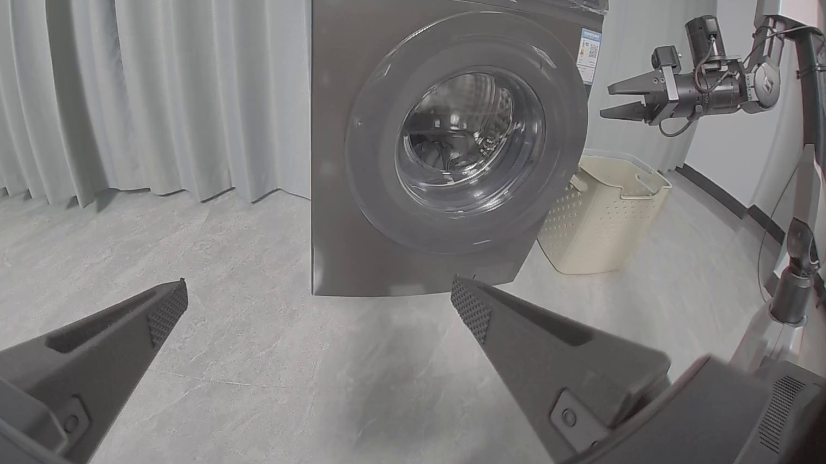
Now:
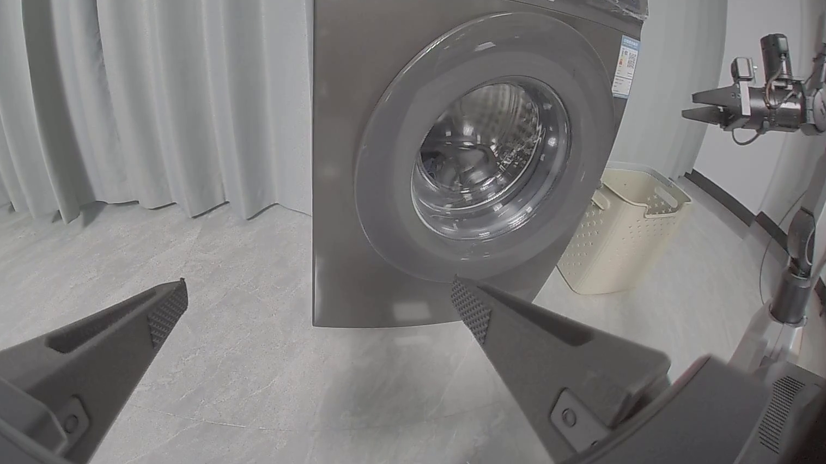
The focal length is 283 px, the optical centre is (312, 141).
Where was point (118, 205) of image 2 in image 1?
[130, 191]
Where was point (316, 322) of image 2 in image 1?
[315, 292]
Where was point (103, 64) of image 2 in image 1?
[120, 60]
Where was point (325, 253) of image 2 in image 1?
[322, 220]
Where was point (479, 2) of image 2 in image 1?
[446, 5]
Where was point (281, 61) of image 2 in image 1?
[284, 58]
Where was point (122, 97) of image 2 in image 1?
[138, 90]
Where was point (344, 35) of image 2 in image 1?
[335, 32]
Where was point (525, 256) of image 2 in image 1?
[503, 229]
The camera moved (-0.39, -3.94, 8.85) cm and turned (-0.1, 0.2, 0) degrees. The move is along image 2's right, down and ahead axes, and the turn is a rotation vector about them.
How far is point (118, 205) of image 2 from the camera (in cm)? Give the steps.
Same point in image 1: (130, 191)
Lens distortion: too large to triangulate
Depth by eye ~ 103.2 cm
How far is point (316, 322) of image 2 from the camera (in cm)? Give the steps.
Same point in image 1: (315, 292)
Lens distortion: too large to triangulate
Depth by eye ~ 59.3 cm
